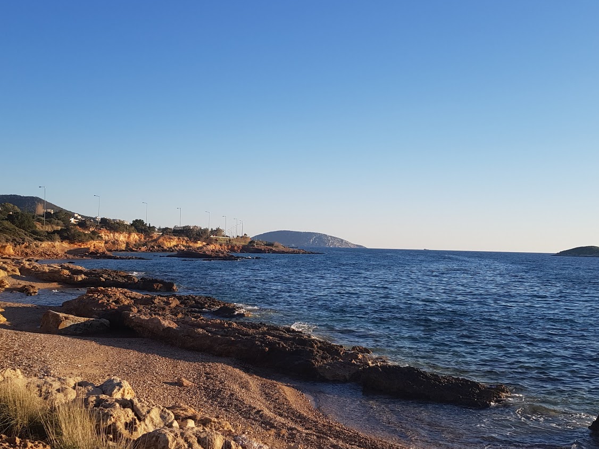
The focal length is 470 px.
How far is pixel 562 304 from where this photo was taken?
122 ft

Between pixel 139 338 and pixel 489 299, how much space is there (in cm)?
2931

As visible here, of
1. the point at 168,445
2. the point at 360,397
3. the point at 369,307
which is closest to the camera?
the point at 168,445

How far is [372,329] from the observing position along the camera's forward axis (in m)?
24.1

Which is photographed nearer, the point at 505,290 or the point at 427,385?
the point at 427,385

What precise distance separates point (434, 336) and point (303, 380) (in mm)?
9799

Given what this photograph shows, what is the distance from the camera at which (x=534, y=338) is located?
2267 cm

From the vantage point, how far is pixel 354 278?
2293 inches

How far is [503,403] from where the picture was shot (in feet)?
43.6

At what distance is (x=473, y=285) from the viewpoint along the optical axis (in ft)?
172

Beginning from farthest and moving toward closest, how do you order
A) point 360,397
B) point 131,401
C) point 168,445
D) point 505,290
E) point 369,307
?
point 505,290, point 369,307, point 360,397, point 131,401, point 168,445

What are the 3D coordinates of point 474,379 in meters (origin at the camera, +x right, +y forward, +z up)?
(5.86, 15.70, -5.23)

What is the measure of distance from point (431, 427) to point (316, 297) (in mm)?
25670

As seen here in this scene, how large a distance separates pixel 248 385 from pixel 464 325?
1569 centimetres

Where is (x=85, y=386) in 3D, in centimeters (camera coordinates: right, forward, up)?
(-395, 845, -299)

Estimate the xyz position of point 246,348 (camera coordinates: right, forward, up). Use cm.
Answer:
(-195, 1684, -454)

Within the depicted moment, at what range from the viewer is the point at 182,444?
549 cm

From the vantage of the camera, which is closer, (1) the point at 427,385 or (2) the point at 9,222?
(1) the point at 427,385

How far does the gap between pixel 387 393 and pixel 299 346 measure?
13.3ft

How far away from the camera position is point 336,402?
13.2 metres

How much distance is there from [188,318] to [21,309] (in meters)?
8.50

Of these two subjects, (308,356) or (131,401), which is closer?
(131,401)

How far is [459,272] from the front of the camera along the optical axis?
255 feet
